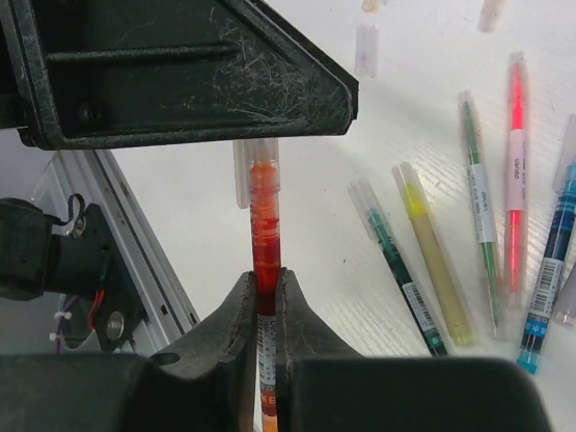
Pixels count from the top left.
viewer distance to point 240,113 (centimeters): 11.6
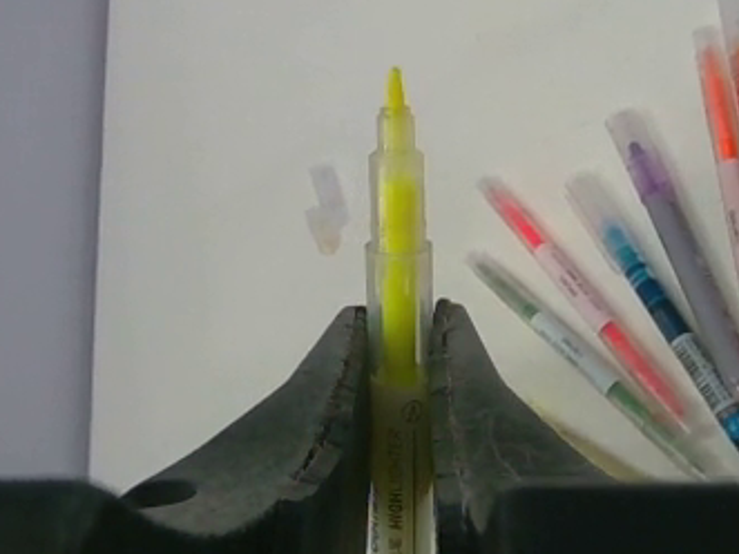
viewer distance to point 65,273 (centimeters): 82.1
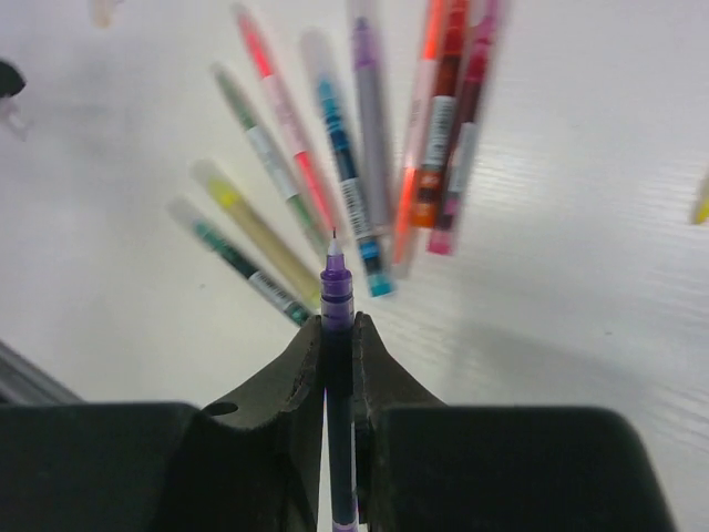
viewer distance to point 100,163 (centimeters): 32.6
